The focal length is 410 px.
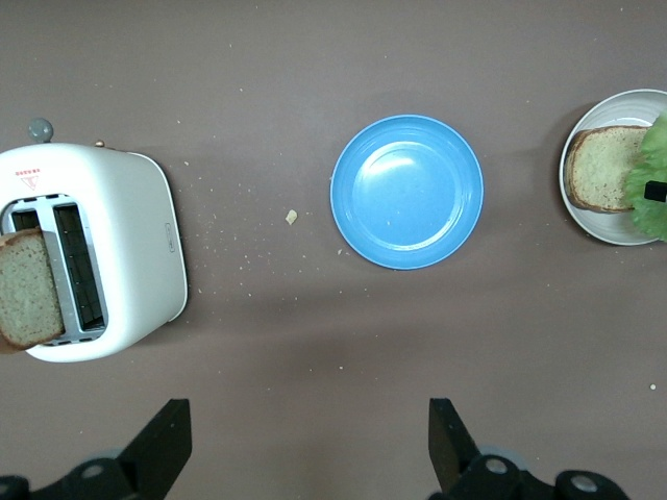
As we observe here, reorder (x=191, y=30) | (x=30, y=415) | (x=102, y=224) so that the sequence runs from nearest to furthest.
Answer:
(x=102, y=224)
(x=191, y=30)
(x=30, y=415)

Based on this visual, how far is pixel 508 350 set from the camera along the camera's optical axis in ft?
1.895

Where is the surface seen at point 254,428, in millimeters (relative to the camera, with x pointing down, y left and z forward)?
(257, 121, 594)

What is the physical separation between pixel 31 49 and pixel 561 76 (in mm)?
693

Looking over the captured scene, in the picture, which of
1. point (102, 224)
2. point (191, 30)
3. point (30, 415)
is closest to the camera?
point (102, 224)

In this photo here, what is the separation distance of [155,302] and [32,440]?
358 mm

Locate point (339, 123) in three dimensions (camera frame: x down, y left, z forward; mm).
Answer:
(-174, -3, 535)

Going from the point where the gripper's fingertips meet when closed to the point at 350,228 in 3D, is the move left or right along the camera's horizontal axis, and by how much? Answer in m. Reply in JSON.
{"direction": "right", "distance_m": 0.029}

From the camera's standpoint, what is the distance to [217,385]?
0.585 metres

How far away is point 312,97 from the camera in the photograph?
0.531m

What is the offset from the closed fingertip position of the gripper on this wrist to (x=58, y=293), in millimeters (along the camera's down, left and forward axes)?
(-23, 272, 243)

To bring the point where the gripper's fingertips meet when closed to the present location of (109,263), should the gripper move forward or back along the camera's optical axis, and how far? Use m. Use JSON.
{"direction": "forward", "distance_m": 0.234}

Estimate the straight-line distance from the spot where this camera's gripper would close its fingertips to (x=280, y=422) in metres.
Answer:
0.472

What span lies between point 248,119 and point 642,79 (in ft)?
1.716

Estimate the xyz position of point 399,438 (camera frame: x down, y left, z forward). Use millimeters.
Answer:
(272, -93, 596)

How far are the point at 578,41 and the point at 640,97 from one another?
10.8cm

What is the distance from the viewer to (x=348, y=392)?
586 mm

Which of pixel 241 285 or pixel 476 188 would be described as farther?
pixel 241 285

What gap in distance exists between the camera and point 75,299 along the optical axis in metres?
0.409

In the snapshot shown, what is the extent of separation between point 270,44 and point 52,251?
35.6 cm

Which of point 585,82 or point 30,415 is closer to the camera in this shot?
point 585,82

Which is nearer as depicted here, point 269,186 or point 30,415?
point 269,186

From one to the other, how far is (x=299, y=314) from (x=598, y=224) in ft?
1.400

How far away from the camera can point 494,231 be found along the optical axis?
555mm

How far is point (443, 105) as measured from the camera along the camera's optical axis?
0.533 metres

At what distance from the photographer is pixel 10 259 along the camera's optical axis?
1.187 ft

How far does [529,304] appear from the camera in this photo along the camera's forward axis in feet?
1.865
